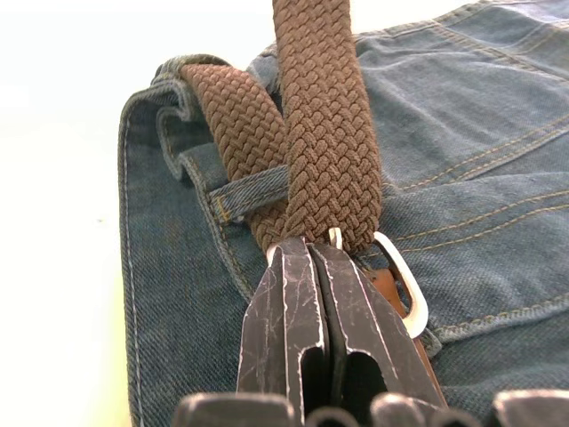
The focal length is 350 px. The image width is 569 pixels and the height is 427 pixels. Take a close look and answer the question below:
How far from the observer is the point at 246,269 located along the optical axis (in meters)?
0.12

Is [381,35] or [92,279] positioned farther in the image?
[381,35]

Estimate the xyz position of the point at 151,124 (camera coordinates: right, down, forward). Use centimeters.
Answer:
(-5.9, -3.8, 15.3)

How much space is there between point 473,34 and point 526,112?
0.341ft

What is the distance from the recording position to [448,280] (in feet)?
0.37

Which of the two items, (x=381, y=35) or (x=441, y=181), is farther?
(x=381, y=35)

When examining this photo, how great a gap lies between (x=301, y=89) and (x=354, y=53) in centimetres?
2.5

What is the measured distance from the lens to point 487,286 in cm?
11.1

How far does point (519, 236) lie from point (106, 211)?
174 mm

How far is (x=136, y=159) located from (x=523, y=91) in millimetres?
211

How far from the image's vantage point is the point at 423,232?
0.413ft

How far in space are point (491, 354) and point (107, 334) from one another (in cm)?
12.5

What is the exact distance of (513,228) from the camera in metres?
0.13

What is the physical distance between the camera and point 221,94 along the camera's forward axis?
0.13m

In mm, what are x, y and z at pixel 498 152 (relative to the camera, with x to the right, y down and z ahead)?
(100, -28, 162)

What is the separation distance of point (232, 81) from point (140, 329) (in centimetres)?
9.3

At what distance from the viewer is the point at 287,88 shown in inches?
4.55

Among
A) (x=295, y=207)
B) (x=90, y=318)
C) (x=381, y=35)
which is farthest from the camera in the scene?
(x=381, y=35)

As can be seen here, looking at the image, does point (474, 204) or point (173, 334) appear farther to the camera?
point (474, 204)

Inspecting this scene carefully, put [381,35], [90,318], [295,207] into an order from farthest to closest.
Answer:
[381,35]
[90,318]
[295,207]

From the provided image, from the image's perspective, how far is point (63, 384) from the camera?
0.361 ft

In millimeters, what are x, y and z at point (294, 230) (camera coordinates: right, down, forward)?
(3, 6, 103)

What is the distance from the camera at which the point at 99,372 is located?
11.3cm
